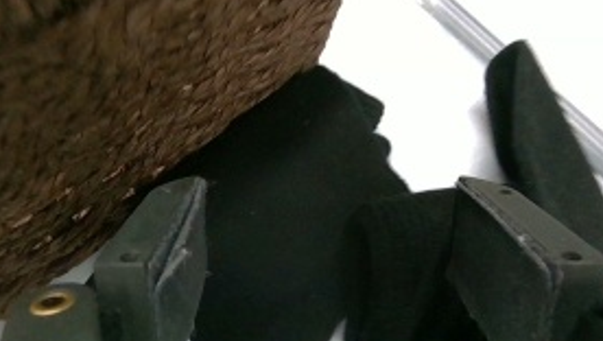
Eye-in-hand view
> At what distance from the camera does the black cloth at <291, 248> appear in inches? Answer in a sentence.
The image puts the black cloth at <291, 248> at a depth of 6.1 inches.
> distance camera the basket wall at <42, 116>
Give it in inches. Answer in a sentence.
The basket wall at <42, 116> is at a depth of 3.3 inches.
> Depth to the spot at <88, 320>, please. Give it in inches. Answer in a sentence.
The z-distance from the camera to the spot at <88, 320> is 2.4 inches.
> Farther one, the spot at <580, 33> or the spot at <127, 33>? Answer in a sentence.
Of the spot at <580, 33> and the spot at <127, 33>, the more distant from the viewpoint is the spot at <580, 33>.
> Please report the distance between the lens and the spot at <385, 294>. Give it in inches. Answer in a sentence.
The range from the camera to the spot at <385, 294> is 5.5 inches.
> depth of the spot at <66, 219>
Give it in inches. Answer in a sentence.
The spot at <66, 219> appears at a camera distance of 4.9 inches.
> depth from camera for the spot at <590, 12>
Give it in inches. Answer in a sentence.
The camera depth at the spot at <590, 12> is 9.4 inches.
